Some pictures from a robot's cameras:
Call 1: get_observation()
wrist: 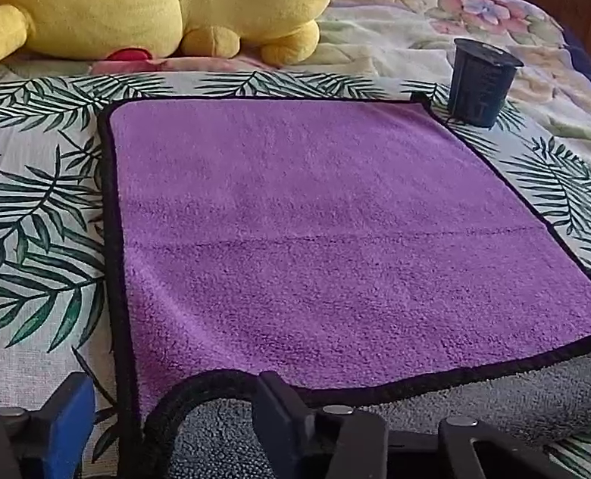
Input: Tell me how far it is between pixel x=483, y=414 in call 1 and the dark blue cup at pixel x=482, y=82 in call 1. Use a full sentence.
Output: The direct distance between pixel x=483, y=414 in call 1 and the dark blue cup at pixel x=482, y=82 in call 1 works out to 343 millimeters.
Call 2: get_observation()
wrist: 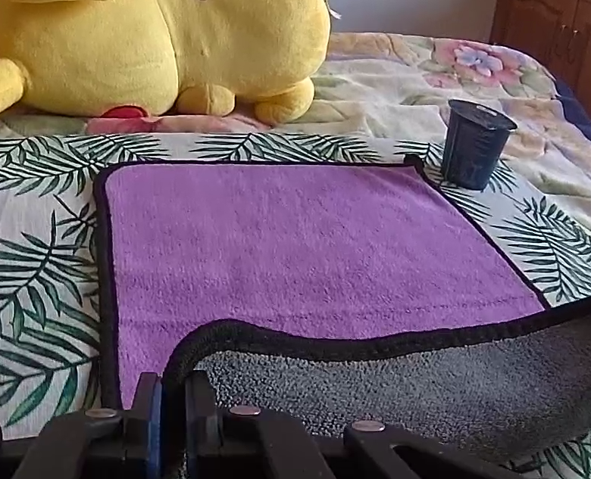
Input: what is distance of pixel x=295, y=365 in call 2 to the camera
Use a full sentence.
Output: Pixel x=295, y=365 in call 2 appears at a camera distance of 179 millimeters.
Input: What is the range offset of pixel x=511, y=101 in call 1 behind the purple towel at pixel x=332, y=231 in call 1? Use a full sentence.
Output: The range offset of pixel x=511, y=101 in call 1 beyond the purple towel at pixel x=332, y=231 in call 1 is 322 millimeters.
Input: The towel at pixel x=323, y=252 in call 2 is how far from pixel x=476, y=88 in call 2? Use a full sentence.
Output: Measured point to point, pixel x=476, y=88 in call 2 and the towel at pixel x=323, y=252 in call 2 are 660 millimeters apart.
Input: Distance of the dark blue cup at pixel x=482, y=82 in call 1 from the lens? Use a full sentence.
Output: Along the camera's viewing axis, the dark blue cup at pixel x=482, y=82 in call 1 is 468 millimeters out.
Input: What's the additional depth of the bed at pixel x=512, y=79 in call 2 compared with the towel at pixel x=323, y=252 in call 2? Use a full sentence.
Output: The depth gap between the towel at pixel x=323, y=252 in call 2 and the farther bed at pixel x=512, y=79 in call 2 is 586 millimeters.
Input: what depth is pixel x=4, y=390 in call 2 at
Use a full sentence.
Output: In camera coordinates, pixel x=4, y=390 in call 2 has a depth of 210 millimeters.
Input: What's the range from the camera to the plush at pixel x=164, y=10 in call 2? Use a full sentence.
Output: Looking through the camera, the plush at pixel x=164, y=10 in call 2 is about 527 millimeters away.
